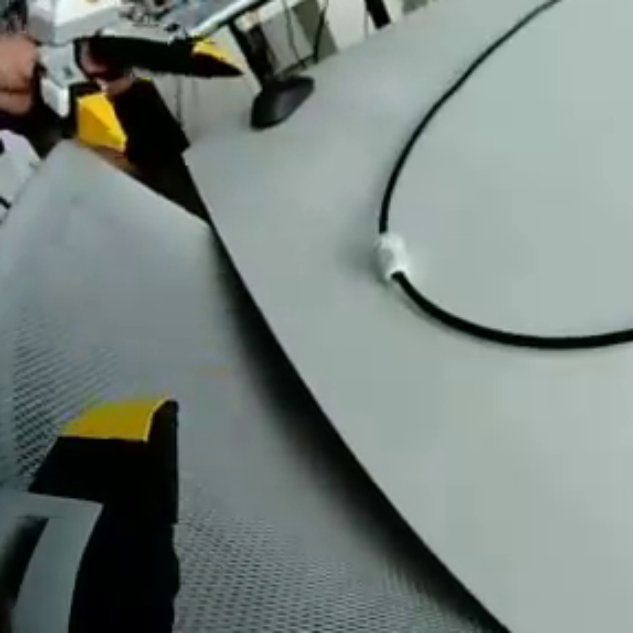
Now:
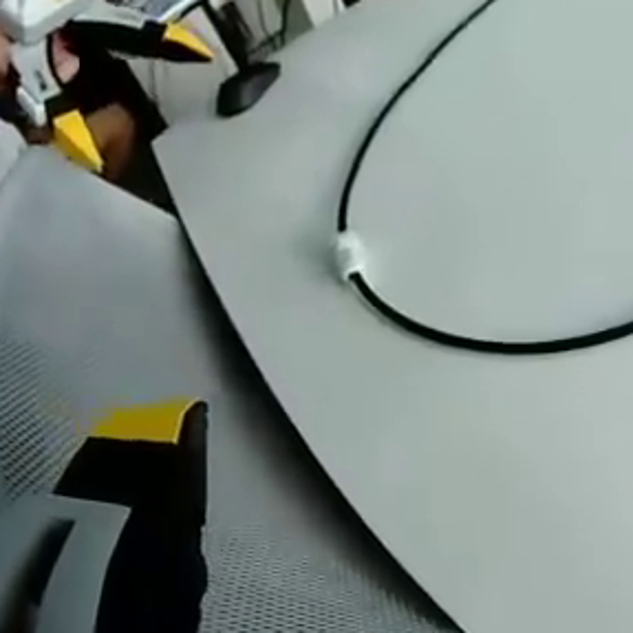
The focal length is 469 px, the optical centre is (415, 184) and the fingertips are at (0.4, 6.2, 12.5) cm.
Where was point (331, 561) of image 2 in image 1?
[368, 562]
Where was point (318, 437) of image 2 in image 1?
[356, 437]
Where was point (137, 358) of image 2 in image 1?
[166, 357]
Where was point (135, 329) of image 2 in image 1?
[161, 332]
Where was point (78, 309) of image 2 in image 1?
[104, 306]
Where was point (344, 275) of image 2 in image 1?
[386, 275]
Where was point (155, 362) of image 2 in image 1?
[180, 364]
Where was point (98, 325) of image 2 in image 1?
[122, 326]
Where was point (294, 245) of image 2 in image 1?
[332, 249]
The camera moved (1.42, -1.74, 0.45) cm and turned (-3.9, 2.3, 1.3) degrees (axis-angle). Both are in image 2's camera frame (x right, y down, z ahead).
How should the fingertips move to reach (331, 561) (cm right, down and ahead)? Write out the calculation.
Same point in image 1: (368, 562)
Lens distortion: too large to triangulate
Depth: about 15.7 cm
Right of the camera: about -3.7 cm
Down from the camera: about 16.9 cm
From the fingertips = (right, down, depth) - fingertips = (-3.7, 16.9, 15.7) - (0.4, 6.2, 12.5) = (-4.1, 10.7, 3.2) cm
Between the fingers? no
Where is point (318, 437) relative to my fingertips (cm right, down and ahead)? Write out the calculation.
Same point in image 1: (356, 437)
Lens distortion: too large to triangulate
Depth: about 21.4 cm
Right of the camera: about -5.0 cm
Down from the camera: about 13.1 cm
From the fingertips = (right, down, depth) - fingertips = (-5.0, 13.1, 21.4) - (0.4, 6.2, 12.5) = (-5.4, 6.9, 8.9) cm
Between the fingers? no
